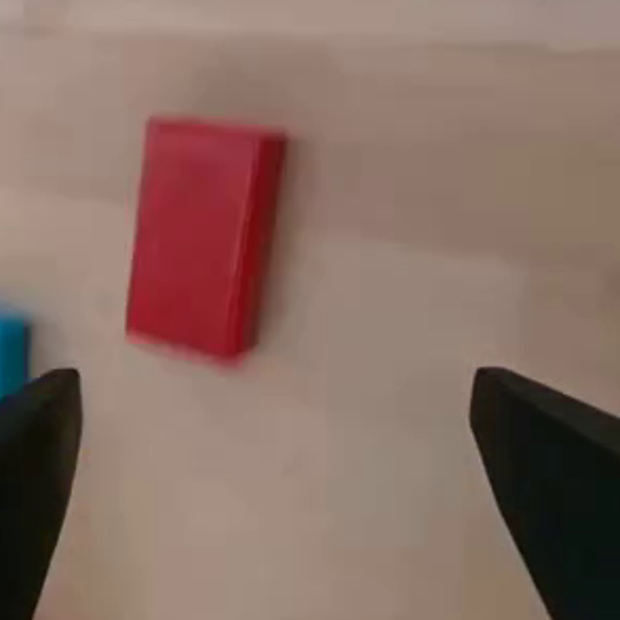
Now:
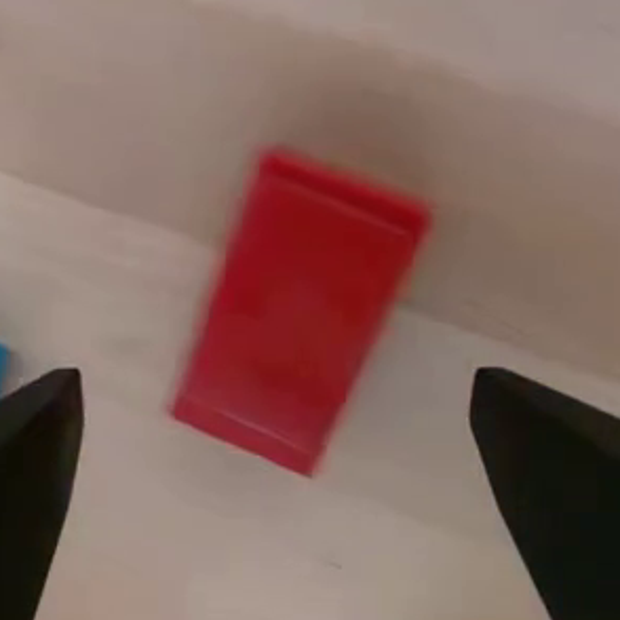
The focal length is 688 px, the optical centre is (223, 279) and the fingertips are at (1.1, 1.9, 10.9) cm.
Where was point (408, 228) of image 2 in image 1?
[258, 153]
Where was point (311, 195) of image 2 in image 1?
[183, 142]
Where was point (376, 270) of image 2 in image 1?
[238, 188]
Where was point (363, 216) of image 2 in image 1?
[221, 149]
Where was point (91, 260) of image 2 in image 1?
[73, 237]
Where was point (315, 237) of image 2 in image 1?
[191, 172]
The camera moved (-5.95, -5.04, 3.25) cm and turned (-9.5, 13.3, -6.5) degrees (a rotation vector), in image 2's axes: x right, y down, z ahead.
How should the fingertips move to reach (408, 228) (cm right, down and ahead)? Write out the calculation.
Match in image 1: (258, 153)
Lens distortion: small
Without the rotation = (258, 153) rotated by (9.5, -13.3, 6.5) degrees = (117, 23)
Disparity in x = 117 - 408 = -291 px
Pixels from centre = 117 - 223 = -106 px
Depth = (focal length × move right - pixels from centre × move ahead) / disparity = (688 × (-5.95) - (-106) × 3.25) / (-291) = (-4093.6 - (-344.5)) / (-291) = -3749.1 / (-291) = 12.9 cm
Right of the camera = (x - centre x) × depth / focal length = (408 - 223) × 12.9 / 688 = 3.5 cm
Down from the camera = (y - centre y) × depth / focal length = (228 - 279) × 12.9 / 688 = -1.0 cm
Offset = (right, down, depth) - fingertips = (3.5, -1.0, 12.9) - (1.1, 1.9, 10.9) = (2.4, -2.9, 2.0) cm
Between the fingers? no
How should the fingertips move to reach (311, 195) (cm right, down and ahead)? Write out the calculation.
Match in image 1: (183, 142)
Lens distortion: small
Without the rotation = (183, 142) rotated by (9.5, -13.3, 6.5) degrees = (36, -4)
Disparity in x = 36 - 311 = -275 px
Pixels from centre = 36 - 223 = -187 px
Depth = (focal length × move right - pixels from centre × move ahead) / disparity = (688 × (-5.95) - (-187) × 3.25) / (-275) = (-4093.6 - (-607.75)) / (-275) = -3485.85 / (-275) = 12.7 cm
Right of the camera = (x - centre x) × depth / focal length = (311 - 223) × 12.7 / 688 = 1.6 cm
Down from the camera = (y - centre y) × depth / focal length = (195 - 279) × 12.7 / 688 = -1.6 cm
Offset = (right, down, depth) - fingertips = (1.6, -1.6, 12.7) - (1.1, 1.9, 10.9) = (0.5, -3.5, 1.8) cm
Between the fingers? no
